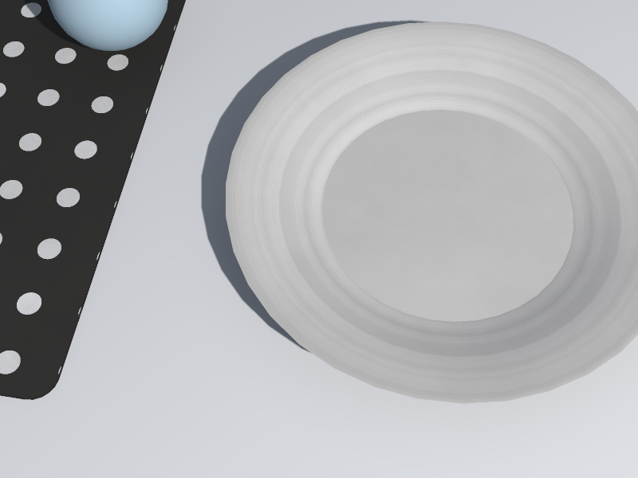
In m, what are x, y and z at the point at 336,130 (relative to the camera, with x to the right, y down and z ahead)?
(0.010, -0.059, 0.496)

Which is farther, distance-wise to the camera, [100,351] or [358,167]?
[358,167]

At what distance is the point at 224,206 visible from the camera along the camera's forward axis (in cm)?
48.0

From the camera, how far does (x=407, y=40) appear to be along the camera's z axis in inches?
20.17

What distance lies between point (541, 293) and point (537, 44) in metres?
0.147

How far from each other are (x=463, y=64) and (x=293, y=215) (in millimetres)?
134

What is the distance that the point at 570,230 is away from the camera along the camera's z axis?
18.36 inches

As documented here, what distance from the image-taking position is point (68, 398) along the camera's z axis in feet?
1.399

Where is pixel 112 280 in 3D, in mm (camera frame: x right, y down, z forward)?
(-103, 21, 458)

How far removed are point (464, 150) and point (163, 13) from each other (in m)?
0.184

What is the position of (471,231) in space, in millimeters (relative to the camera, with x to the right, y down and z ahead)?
(78, -4, 466)

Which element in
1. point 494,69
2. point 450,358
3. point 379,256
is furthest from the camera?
point 494,69

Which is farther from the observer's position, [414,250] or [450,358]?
[414,250]

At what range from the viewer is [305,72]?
0.499 m

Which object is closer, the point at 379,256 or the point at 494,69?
the point at 379,256

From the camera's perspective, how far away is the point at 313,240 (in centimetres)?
46.1

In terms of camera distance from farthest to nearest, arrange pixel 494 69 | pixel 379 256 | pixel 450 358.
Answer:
pixel 494 69 → pixel 379 256 → pixel 450 358

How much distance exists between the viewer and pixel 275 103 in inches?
19.24

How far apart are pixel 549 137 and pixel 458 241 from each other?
8.3 centimetres

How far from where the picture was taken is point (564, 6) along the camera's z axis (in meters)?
0.551

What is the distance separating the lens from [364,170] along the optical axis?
0.486 meters

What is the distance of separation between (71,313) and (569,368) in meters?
0.236

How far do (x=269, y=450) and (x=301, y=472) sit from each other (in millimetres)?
18
